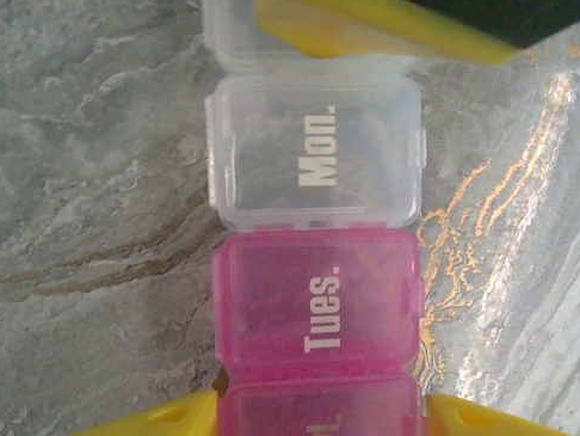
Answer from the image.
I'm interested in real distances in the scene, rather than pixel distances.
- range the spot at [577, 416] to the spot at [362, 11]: 12.6 centimeters
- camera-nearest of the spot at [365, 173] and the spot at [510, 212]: the spot at [365, 173]
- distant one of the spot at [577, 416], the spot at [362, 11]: the spot at [577, 416]
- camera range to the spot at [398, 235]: 9.1 centimeters
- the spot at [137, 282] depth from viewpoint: 11.0 centimeters
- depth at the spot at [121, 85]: 10.7 centimeters
